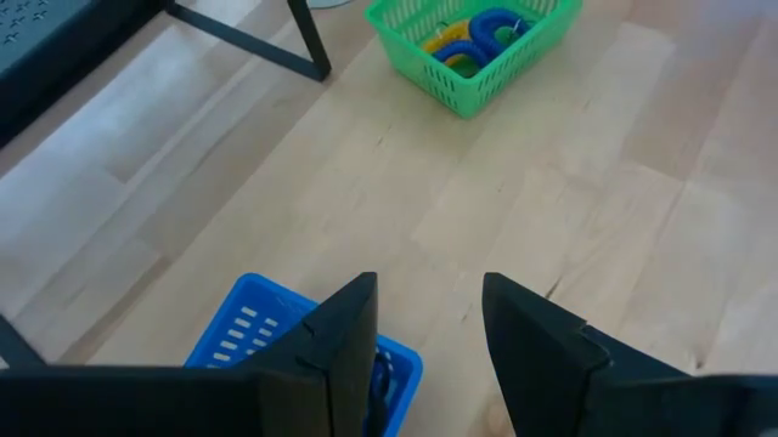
Query: Please say whether the green basket seen at (x=473, y=49) lies to the right of the robot's hand. (yes/no)
Result: yes
Query: The green basket seen at (x=473, y=49) — depth?
Result: roughly 29.6 centimetres
